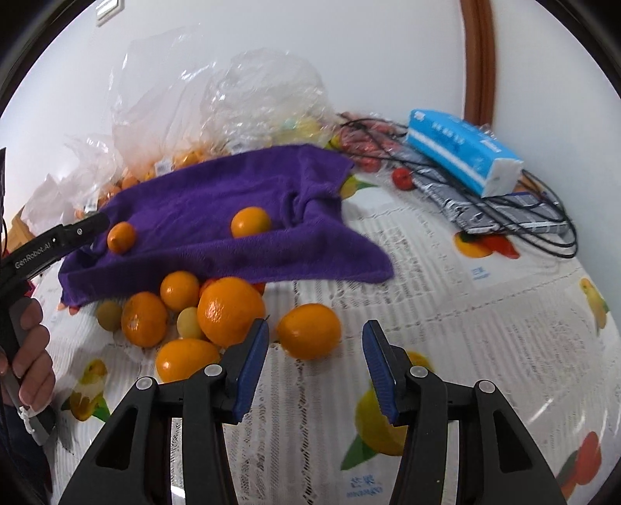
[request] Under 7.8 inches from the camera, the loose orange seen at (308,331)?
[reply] Yes
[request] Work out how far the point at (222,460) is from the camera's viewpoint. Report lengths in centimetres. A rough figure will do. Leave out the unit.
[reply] 4
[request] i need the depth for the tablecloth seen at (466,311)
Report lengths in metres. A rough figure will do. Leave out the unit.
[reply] 0.14
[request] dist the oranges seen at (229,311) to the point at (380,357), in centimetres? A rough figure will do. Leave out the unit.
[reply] 9
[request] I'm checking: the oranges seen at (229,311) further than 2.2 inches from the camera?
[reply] Yes
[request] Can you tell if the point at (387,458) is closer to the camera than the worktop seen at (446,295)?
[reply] Yes
